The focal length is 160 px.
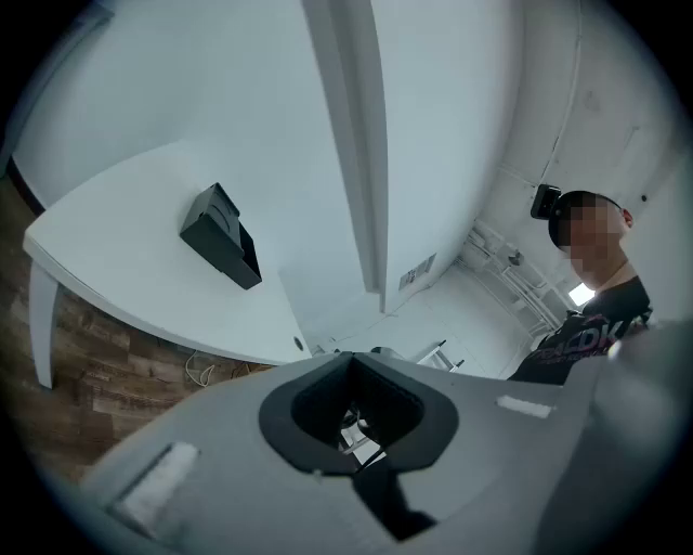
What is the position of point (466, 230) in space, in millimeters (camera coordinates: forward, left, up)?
(1665, -1408, 544)

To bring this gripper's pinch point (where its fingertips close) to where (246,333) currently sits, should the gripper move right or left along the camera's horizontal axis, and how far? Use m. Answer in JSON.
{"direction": "left", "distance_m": 0.248}

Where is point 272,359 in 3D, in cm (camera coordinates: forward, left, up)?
(38.6, 20.1, -22.3)

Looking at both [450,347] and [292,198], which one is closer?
[292,198]

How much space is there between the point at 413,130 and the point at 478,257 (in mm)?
2103

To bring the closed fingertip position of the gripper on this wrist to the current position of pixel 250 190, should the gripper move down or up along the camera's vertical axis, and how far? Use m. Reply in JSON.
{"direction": "up", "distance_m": 0.389}

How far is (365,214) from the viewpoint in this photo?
0.94 m

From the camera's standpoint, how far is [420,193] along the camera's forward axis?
831 millimetres

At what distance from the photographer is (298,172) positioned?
1.944 ft

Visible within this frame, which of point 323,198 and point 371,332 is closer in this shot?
point 323,198

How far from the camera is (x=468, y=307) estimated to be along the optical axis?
2.05m

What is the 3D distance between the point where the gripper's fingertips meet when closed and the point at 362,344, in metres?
2.29

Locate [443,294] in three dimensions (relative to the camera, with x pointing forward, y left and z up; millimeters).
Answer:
(2238, -1429, -276)

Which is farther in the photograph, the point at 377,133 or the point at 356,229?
the point at 356,229

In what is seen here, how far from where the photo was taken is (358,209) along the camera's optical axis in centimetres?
89.5

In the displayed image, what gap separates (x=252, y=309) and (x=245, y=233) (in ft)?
0.94

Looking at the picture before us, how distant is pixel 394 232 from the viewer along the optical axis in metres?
0.97

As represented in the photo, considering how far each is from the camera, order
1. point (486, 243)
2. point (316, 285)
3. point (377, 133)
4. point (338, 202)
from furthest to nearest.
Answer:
1. point (486, 243)
2. point (316, 285)
3. point (338, 202)
4. point (377, 133)

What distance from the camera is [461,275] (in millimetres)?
2275

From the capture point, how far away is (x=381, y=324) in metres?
2.27

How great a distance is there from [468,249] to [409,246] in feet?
4.89

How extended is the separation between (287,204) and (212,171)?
12.89 inches

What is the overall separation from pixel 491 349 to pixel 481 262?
4.003 feet

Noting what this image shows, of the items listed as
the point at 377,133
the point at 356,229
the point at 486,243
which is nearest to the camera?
the point at 377,133

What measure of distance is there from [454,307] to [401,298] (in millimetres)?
872

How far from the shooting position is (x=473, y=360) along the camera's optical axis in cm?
172.0

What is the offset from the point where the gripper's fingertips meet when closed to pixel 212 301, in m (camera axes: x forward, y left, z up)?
(0.165, 0.282, 0.001)
